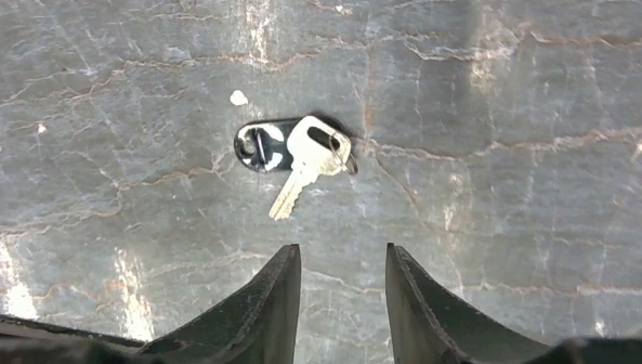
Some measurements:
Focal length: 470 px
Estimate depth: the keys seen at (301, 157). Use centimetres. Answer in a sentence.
Seen from the camera, the keys seen at (301, 157) lies at a depth of 19.6 centimeters.
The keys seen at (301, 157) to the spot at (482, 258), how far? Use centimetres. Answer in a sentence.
Taking depth into account, the keys seen at (301, 157) and the spot at (482, 258) are 9.1 centimeters apart.
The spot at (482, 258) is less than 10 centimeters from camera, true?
no
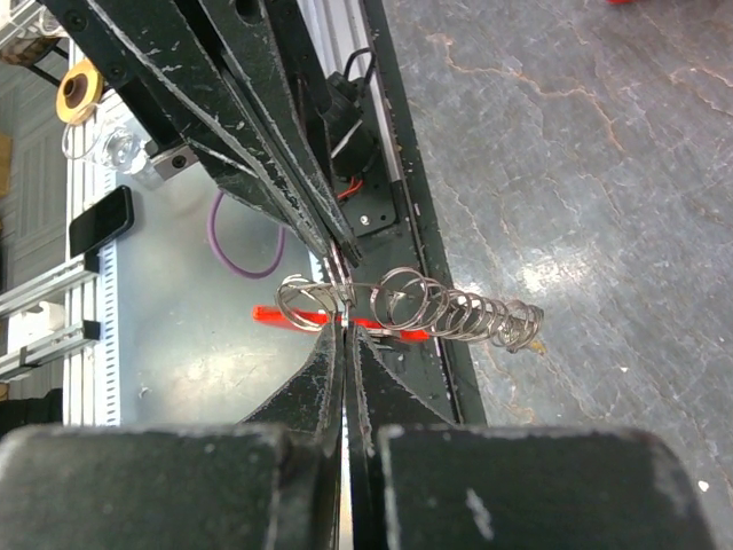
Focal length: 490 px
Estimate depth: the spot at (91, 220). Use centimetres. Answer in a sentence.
Seen from the camera, the spot at (91, 220) lies at a depth of 77.4 centimeters.
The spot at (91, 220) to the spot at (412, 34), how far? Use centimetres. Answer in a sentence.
Taking depth into account, the spot at (91, 220) and the spot at (412, 34) are 56.6 centimeters apart.
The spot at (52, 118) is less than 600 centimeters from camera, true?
yes
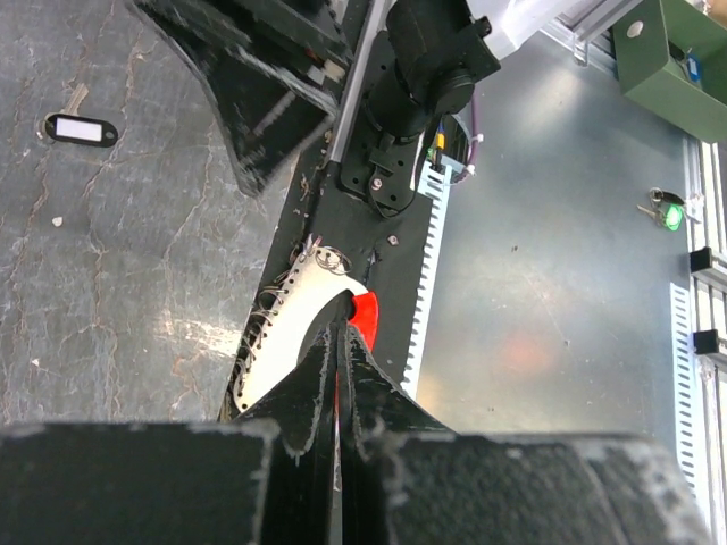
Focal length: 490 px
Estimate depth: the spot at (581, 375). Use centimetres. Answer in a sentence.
Seen from the camera, the spot at (581, 375) lies at a depth of 51.8 centimeters.
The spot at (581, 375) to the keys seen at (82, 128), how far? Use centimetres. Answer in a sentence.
Taking depth into account, the spot at (581, 375) and the keys seen at (82, 128) are 51.2 centimeters apart.
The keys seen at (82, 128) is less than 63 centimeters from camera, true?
yes
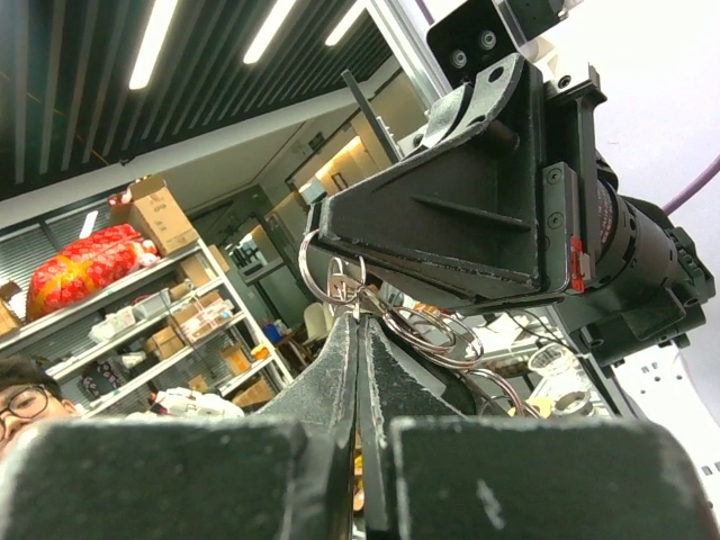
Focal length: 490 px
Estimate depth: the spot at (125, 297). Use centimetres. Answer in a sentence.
Seen from the camera, the spot at (125, 297) lies at a depth of 359.5 centimeters.
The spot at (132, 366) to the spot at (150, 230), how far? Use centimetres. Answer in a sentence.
Taking depth into account, the spot at (132, 366) and the spot at (150, 230) are 99.8 centimeters apart.
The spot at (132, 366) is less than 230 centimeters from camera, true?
no
